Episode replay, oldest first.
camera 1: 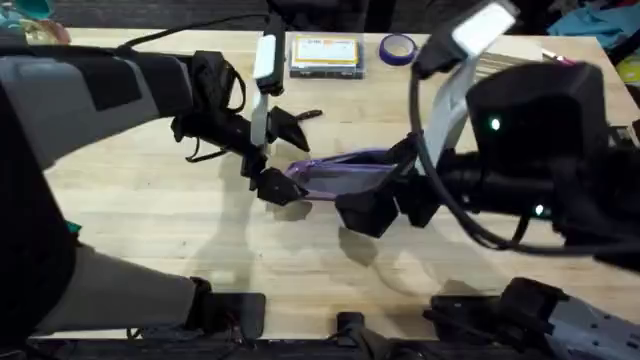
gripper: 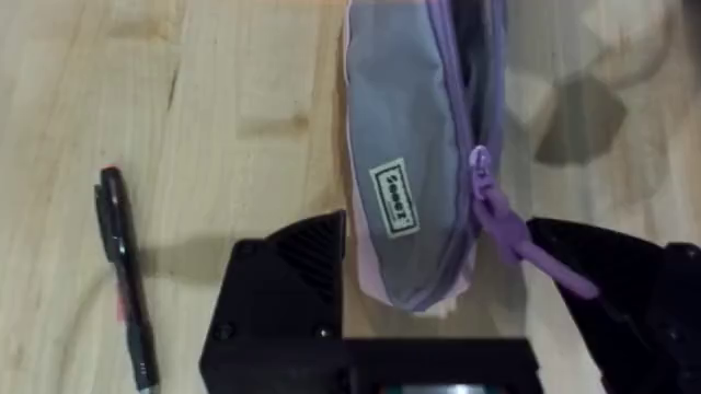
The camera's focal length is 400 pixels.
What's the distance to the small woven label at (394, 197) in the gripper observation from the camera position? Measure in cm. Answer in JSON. {"value_cm": 21.0}
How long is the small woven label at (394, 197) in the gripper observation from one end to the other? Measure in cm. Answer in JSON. {"value_cm": 3.9}
